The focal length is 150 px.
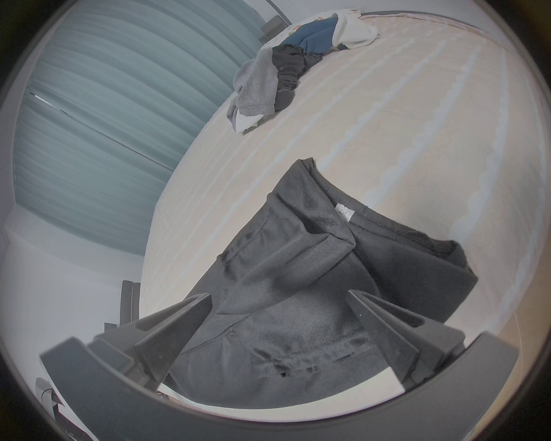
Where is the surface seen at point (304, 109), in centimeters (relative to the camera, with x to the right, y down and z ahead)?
(5.3, -20.5, 23.2)

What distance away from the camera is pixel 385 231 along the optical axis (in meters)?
0.10

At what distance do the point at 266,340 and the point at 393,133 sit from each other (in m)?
0.25

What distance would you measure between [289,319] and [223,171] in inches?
13.02

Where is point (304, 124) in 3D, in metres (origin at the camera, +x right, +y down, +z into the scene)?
(0.047, -0.160, 0.217)

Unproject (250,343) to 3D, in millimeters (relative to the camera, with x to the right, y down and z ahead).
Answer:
(-27, 132, 131)

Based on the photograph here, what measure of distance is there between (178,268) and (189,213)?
16.3cm

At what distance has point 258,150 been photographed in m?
0.27

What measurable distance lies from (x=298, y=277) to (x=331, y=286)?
0.099 ft

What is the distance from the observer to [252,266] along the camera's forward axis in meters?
0.17

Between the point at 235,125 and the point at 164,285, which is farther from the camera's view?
the point at 164,285

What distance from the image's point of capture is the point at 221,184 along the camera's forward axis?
12.63 inches

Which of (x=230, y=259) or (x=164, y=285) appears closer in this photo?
(x=230, y=259)

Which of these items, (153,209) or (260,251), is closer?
(260,251)

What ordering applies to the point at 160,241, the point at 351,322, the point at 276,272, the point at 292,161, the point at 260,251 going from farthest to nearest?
the point at 160,241 > the point at 292,161 > the point at 260,251 > the point at 276,272 > the point at 351,322

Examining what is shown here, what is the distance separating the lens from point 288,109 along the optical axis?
0.27 m

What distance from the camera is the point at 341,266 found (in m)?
0.11

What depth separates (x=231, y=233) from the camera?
0.23 metres

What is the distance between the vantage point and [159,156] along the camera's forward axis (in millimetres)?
1198

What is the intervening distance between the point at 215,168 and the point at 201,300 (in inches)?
15.02

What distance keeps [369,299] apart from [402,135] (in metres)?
0.16

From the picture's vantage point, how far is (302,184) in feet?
0.53

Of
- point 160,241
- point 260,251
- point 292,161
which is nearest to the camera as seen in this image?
point 260,251
